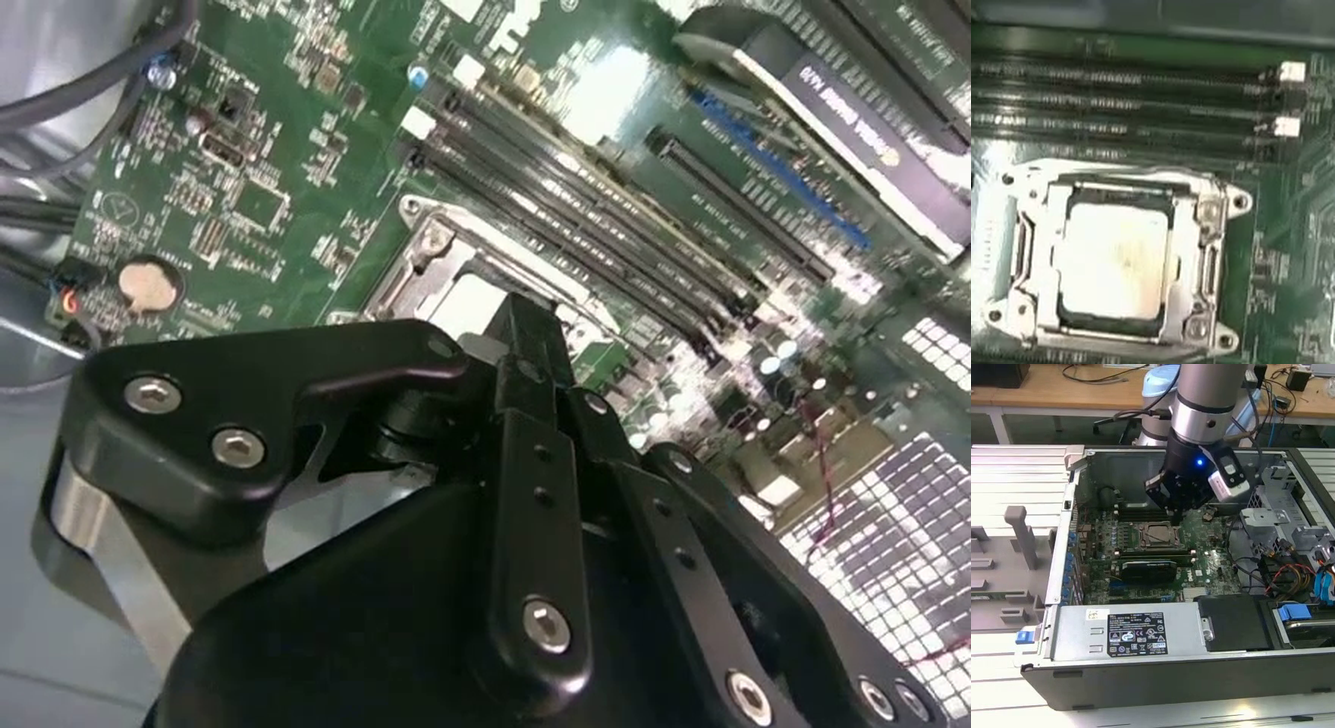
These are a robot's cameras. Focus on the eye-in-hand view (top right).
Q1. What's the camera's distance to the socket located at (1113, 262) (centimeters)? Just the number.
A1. 23.2

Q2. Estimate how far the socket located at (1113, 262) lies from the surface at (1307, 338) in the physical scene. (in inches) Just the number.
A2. 3.3

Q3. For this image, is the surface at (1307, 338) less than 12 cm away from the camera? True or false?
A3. false

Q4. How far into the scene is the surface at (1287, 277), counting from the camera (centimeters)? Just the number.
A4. 23.9

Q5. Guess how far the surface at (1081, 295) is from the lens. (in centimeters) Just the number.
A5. 23.2

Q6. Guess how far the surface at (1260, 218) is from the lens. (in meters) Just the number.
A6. 0.240

